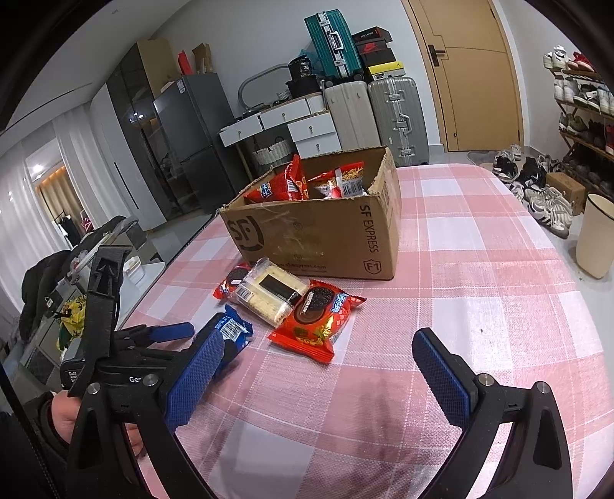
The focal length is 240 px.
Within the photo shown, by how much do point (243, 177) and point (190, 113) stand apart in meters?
0.96

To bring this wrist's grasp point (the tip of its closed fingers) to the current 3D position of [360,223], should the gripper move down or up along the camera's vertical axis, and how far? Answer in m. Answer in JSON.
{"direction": "up", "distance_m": 0.077}

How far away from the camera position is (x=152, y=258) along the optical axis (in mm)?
1724

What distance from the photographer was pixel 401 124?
149.0 cm

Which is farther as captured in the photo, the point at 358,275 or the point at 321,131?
the point at 321,131

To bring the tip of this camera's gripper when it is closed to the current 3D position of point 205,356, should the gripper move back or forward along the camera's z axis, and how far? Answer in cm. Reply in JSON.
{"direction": "back", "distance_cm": 4.3}

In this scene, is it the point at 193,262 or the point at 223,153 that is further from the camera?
the point at 223,153

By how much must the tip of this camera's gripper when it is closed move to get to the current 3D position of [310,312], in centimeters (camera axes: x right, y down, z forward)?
(-0.8, 0.8, 9.2)

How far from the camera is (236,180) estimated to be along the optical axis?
2275 millimetres

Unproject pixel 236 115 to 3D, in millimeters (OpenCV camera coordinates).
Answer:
(-936, -1718, 2187)

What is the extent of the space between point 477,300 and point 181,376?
0.25m

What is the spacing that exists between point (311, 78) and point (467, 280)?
2.00 m

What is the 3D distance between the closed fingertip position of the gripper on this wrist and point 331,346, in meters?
0.08

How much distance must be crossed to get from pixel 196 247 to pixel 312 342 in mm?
435

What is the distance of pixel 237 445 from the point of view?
0.15 m

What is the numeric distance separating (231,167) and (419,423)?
8.367 ft

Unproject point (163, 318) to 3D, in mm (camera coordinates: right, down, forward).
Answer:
(-262, 90, 331)

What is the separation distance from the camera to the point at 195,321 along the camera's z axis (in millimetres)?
297

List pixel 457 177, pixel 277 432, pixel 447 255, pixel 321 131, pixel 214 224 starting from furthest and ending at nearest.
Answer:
1. pixel 321 131
2. pixel 214 224
3. pixel 457 177
4. pixel 447 255
5. pixel 277 432

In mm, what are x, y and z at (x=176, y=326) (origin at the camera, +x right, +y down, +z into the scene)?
(-174, 74, 245)

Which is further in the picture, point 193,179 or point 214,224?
point 193,179

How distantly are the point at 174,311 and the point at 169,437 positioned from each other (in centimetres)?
35.2

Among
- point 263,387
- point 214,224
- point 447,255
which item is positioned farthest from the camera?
point 214,224

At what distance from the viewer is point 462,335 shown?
6.95 inches

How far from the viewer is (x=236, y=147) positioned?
80.91 inches

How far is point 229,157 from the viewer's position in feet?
7.07

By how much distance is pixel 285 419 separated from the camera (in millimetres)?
167
